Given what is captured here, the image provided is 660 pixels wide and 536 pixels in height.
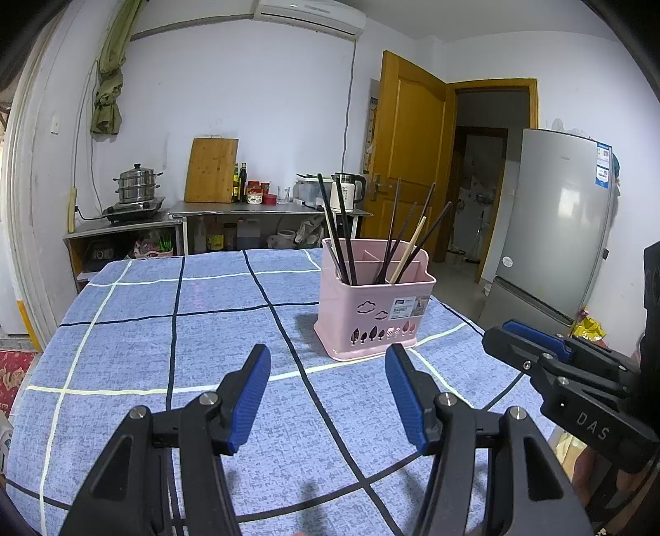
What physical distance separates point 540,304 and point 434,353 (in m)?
0.93

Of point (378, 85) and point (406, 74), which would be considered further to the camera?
point (378, 85)

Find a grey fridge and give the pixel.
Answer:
(557,215)

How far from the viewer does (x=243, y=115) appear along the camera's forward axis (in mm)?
1360

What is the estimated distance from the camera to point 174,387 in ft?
0.78

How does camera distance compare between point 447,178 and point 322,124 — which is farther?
point 447,178

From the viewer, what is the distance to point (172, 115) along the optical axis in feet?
3.77

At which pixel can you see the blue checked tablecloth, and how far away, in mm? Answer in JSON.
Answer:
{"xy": [186, 338], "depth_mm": 316}

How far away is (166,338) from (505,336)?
1.265 ft

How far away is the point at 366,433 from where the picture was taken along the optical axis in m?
0.22

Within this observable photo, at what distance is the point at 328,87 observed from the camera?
4.848 feet

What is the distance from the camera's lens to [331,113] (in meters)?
1.58

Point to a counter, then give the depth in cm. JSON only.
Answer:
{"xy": [264, 208], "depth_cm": 137.1}

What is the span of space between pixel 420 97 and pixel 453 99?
0.44 meters

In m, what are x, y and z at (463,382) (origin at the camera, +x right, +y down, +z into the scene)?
(0.192, 0.137, 0.297)

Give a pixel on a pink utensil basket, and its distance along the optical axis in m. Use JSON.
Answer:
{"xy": [371, 313], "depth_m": 0.313}

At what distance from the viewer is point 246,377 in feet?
0.29

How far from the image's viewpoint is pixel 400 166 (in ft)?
5.26

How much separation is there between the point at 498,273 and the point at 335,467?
3.972ft

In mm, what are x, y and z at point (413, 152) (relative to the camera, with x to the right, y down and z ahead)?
(636, -951, 1599)
